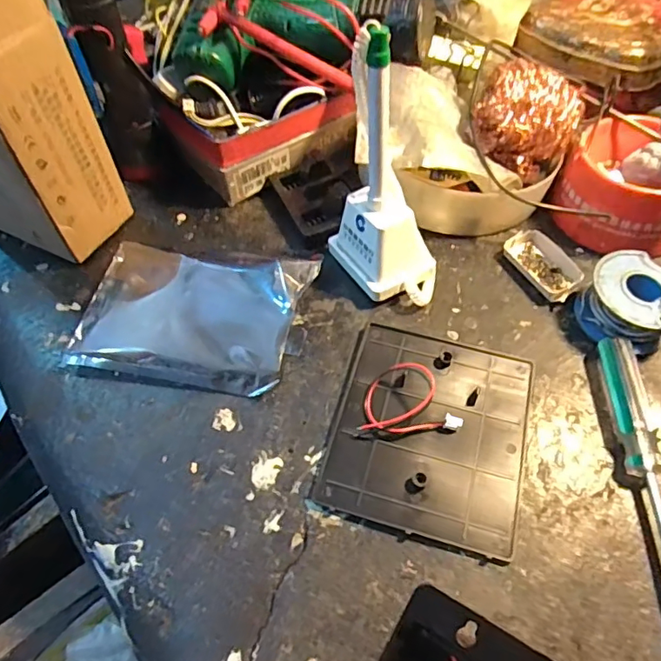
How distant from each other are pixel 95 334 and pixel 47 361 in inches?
1.37

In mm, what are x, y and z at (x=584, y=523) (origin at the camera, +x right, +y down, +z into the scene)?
(117, 89, 243)

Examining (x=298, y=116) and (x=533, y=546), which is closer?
(x=533, y=546)

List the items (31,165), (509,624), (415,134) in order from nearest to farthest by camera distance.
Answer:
(509,624)
(31,165)
(415,134)

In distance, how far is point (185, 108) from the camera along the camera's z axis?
34.3 centimetres

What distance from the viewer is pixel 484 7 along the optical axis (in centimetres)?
37.0

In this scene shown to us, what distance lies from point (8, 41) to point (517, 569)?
0.339 metres

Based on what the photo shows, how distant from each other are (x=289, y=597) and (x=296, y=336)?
0.135 meters

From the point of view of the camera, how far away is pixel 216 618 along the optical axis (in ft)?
0.749

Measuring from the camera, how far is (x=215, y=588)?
0.235 meters

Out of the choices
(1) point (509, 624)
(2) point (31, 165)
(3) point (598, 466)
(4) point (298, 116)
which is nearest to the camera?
(1) point (509, 624)

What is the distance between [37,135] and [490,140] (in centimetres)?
26.2

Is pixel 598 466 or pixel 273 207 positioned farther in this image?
pixel 273 207

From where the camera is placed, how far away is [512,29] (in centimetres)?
38.6

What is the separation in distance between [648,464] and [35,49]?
359 millimetres

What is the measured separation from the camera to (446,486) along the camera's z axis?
0.822ft

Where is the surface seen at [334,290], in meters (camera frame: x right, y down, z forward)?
(0.002, -0.025, 0.325)

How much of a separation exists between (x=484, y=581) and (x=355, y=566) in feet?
0.186

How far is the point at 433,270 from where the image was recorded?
1.050ft

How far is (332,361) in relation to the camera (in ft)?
0.969

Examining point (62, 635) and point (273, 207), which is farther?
point (273, 207)

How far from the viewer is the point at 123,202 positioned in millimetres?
356

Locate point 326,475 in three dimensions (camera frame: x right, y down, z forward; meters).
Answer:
(-0.002, 0.070, 0.257)
